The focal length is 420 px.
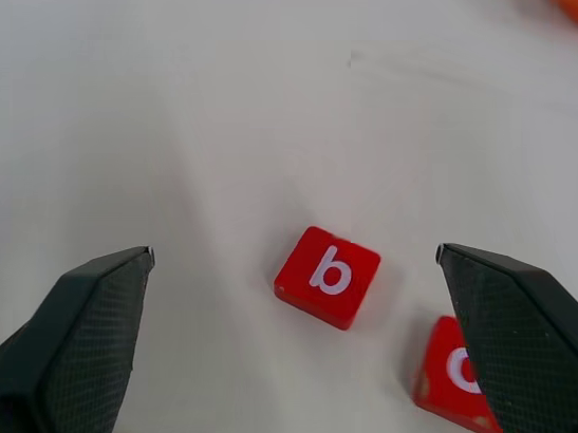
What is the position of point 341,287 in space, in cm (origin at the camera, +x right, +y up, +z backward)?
(1.9, -2.6, -15.3)

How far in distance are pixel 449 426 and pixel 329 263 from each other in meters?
0.067

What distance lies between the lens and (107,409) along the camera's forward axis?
0.242 feet

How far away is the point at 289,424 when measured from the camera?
0.134m

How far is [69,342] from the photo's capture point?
6.1 cm

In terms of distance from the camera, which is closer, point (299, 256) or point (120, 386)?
point (120, 386)

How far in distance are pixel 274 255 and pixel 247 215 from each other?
2.3 centimetres

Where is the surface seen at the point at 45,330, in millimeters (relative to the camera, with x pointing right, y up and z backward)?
(-37, -17, -62)

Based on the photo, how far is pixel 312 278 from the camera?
155 mm

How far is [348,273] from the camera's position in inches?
6.15

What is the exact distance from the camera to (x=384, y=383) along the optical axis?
0.142 meters

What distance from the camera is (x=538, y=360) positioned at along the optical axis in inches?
2.65

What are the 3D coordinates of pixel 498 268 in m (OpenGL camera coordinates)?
(0.040, -0.010, -0.080)

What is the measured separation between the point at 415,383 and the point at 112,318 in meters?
0.107

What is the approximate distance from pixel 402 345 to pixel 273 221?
0.239ft

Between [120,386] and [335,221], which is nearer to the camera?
[120,386]

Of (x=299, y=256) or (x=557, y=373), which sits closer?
(x=557, y=373)

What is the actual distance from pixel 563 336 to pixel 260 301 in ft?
0.366

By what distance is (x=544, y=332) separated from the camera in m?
0.066

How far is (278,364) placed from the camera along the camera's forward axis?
14.6 cm
